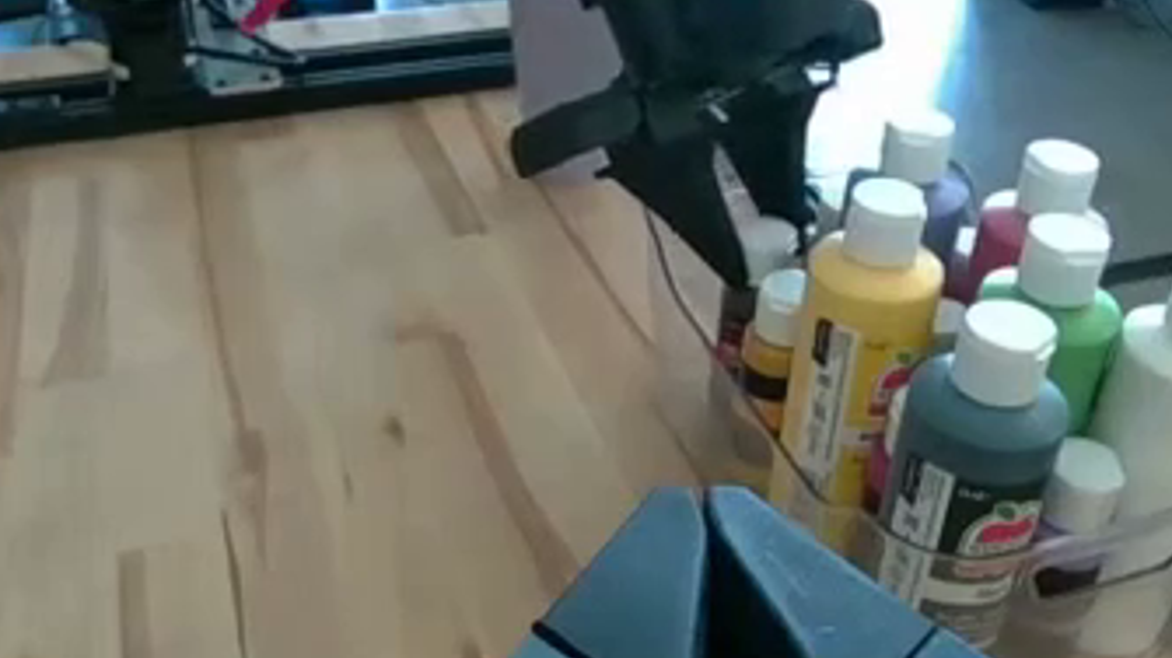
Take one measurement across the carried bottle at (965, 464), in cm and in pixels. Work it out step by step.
True span ≈ 4.6 cm
Edges: (895, 443), (1043, 487)
Apparent span = √((1043 − 895)² + (487 − 443)²) = 154 px
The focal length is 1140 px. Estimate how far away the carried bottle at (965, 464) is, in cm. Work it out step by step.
Distance from the camera = focal length × true span ÷ apparent span = 1140 × 4.6 ÷ 154 = 34.1 cm
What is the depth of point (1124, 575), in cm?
38.8
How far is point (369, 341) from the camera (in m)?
0.601
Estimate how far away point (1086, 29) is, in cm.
329.2
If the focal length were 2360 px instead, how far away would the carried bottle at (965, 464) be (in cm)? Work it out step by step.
Distance from the camera = focal length × true span ÷ apparent span = 2360 × 4.6 ÷ 154 = 70.5 cm
